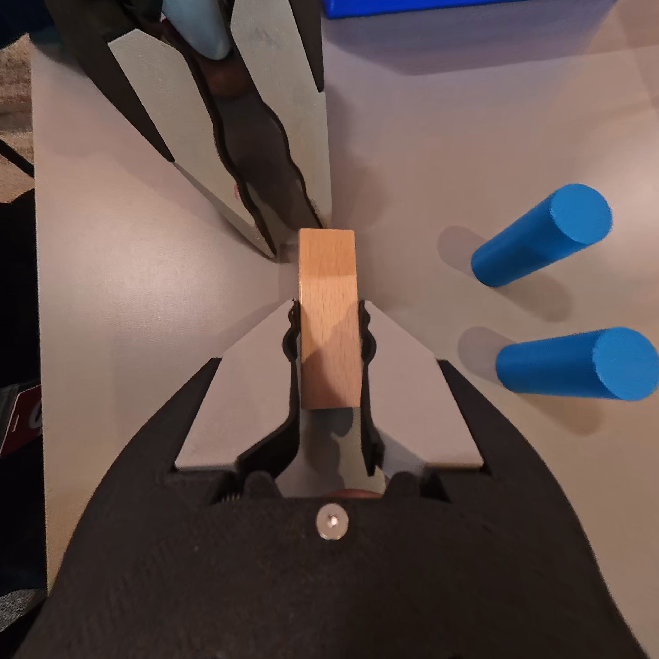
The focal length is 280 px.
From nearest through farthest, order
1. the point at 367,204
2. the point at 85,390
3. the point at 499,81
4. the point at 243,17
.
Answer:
the point at 243,17
the point at 85,390
the point at 367,204
the point at 499,81

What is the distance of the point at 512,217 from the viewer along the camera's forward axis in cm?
19.2

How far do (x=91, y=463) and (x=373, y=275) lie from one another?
18.6cm

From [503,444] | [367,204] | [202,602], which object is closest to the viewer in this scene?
[202,602]

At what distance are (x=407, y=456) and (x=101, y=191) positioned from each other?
222mm

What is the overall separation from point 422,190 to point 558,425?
0.17 meters

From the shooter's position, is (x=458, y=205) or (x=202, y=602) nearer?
(x=202, y=602)

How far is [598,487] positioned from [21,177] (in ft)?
5.13

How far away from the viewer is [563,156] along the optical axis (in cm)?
20.4

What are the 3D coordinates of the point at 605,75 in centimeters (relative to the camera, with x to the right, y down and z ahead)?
(22.0, -20.2, 22.2)

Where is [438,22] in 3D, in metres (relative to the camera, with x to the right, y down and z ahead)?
(0.085, -0.240, 0.218)

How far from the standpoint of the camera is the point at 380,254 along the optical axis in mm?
179

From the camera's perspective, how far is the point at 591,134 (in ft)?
0.69

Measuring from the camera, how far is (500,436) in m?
0.07

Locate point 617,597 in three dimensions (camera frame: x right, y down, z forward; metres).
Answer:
(0.158, 0.147, 0.152)

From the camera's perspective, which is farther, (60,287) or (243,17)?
(60,287)

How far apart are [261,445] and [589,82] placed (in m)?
0.35

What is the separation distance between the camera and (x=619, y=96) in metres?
0.22

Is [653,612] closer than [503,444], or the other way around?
[503,444]

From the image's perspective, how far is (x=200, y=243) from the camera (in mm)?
171

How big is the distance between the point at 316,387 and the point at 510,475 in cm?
8.2

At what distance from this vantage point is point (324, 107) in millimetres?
125

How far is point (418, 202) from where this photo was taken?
18.8cm
